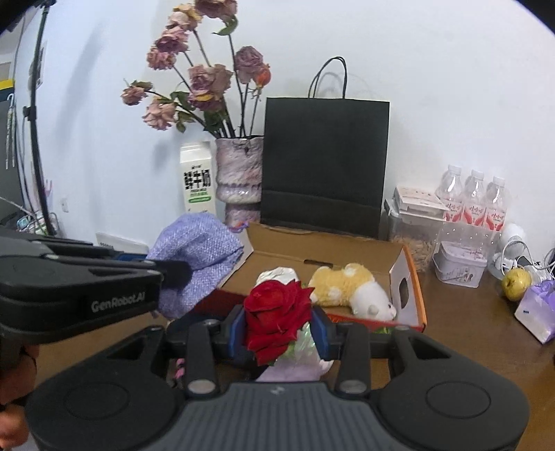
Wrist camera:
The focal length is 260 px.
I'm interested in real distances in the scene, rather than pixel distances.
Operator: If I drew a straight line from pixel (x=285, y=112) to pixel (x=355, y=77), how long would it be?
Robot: about 19.2 centimetres
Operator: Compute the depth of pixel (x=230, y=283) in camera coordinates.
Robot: about 44.9 centimetres
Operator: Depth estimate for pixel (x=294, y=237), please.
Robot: about 50.6 centimetres
